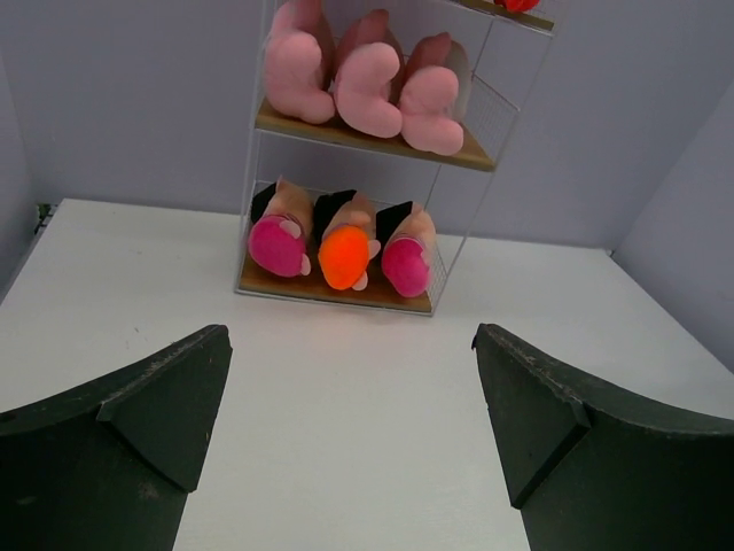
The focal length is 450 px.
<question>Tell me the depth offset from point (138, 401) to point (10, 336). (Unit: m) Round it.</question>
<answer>0.40</answer>
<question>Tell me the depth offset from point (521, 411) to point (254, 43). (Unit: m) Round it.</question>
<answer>0.53</answer>
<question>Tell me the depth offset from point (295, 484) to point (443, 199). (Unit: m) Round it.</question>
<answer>0.45</answer>
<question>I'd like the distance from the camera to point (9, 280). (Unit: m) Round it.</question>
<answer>0.58</answer>
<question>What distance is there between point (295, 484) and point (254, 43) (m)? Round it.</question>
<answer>0.58</answer>
